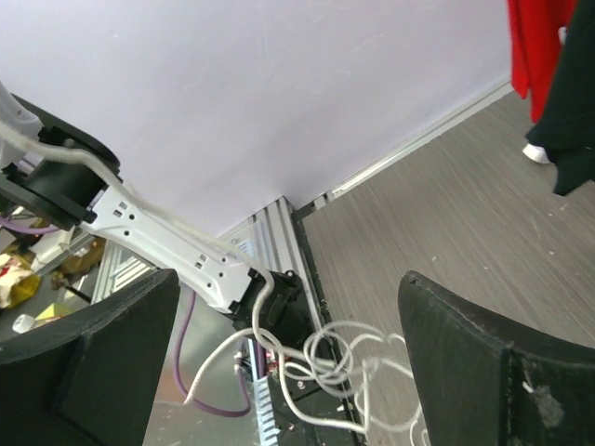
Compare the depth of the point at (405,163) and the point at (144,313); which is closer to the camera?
point at (144,313)
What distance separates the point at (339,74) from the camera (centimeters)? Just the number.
68.7
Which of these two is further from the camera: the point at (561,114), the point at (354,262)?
point at (354,262)
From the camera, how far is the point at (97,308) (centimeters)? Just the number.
10.2
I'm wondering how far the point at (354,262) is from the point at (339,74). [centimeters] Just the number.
32.0
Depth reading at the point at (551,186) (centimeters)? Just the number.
51.9
